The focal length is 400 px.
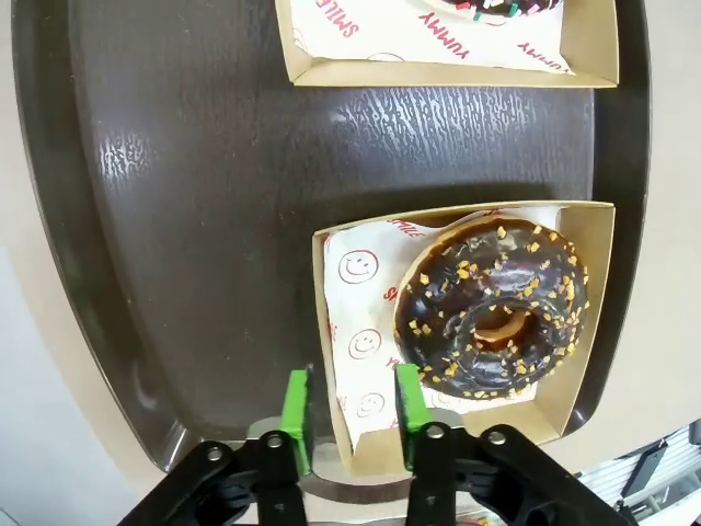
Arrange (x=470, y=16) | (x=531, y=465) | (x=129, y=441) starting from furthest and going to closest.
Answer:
(x=129, y=441), (x=470, y=16), (x=531, y=465)

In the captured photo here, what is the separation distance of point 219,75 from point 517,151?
138 mm

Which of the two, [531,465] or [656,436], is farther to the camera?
[656,436]

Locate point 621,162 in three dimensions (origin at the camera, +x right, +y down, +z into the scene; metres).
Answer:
(0.133, -0.052, 0.158)

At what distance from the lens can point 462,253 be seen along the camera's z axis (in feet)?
0.49

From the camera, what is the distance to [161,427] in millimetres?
219

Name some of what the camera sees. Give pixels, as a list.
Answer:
- box wall [320,329]

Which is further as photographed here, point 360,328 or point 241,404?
point 241,404

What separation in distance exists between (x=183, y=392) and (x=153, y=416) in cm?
2.7

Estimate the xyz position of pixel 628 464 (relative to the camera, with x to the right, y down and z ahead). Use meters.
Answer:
(0.508, 0.357, 0.533)

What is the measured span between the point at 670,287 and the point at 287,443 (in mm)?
260

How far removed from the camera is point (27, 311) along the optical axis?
0.649 ft

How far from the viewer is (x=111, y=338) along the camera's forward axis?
0.609ft

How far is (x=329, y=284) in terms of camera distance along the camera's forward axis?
0.591 feet

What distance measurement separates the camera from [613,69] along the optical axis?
12.3 centimetres

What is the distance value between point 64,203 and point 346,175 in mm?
137

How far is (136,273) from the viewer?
18.5cm

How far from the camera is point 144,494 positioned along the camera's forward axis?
0.906 feet
